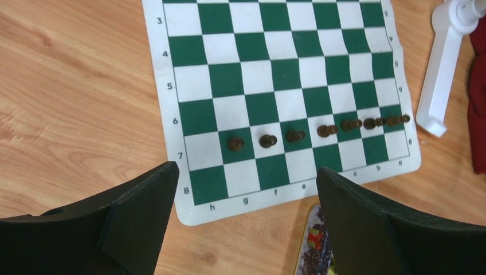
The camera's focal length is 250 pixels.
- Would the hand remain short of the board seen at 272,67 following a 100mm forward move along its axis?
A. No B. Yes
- B. Yes
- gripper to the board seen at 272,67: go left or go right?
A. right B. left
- A. right
